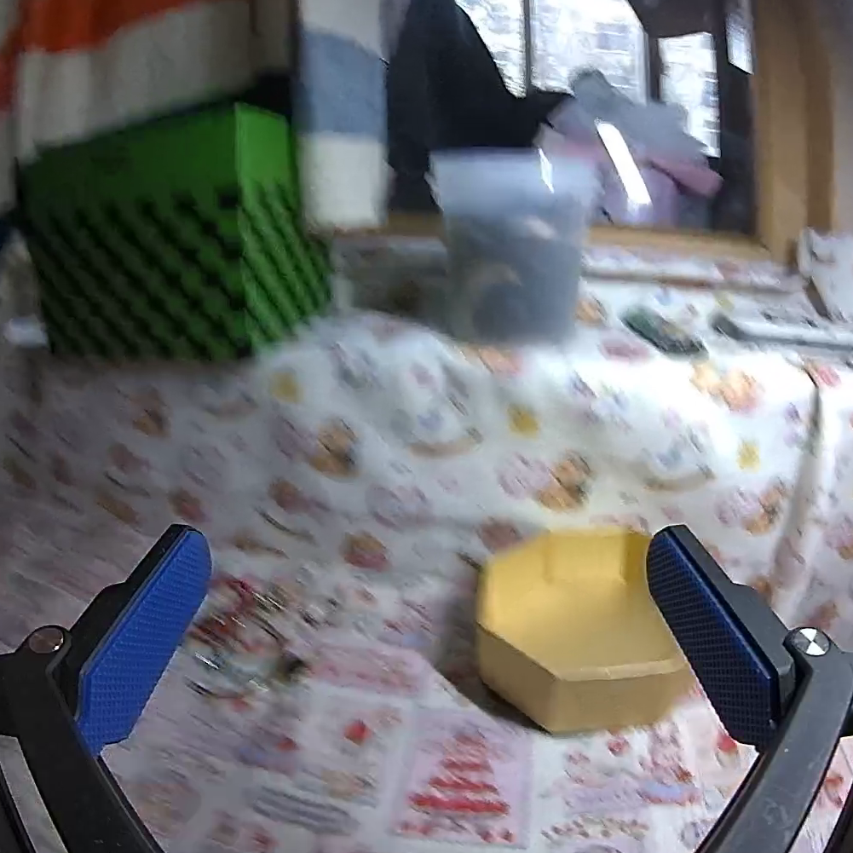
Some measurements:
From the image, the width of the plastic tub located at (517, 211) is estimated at seven centimetres.
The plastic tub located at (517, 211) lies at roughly twenty-six centimetres from the camera.
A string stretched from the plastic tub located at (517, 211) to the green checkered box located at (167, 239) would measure nineteen centimetres.
